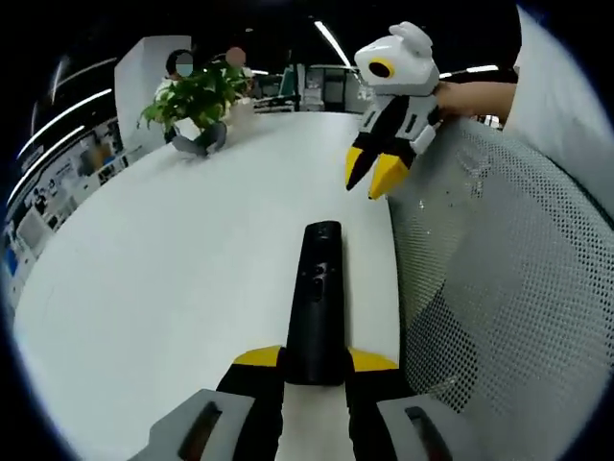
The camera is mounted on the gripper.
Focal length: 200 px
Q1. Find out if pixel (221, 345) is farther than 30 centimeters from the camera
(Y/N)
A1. N

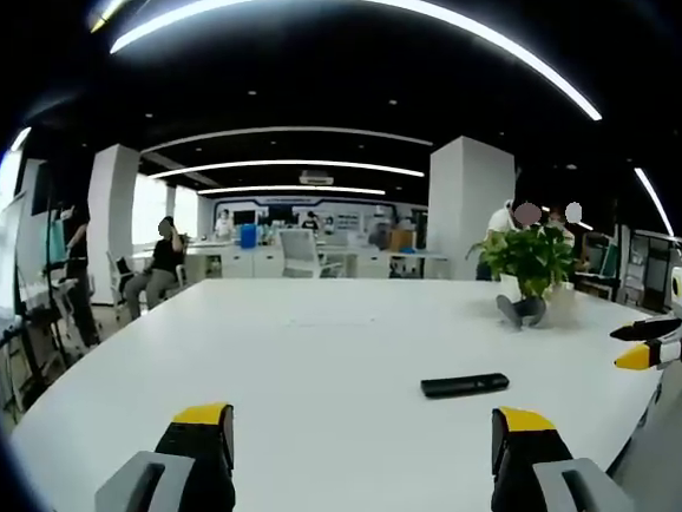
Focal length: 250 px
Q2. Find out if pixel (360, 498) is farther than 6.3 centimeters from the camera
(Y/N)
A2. Y

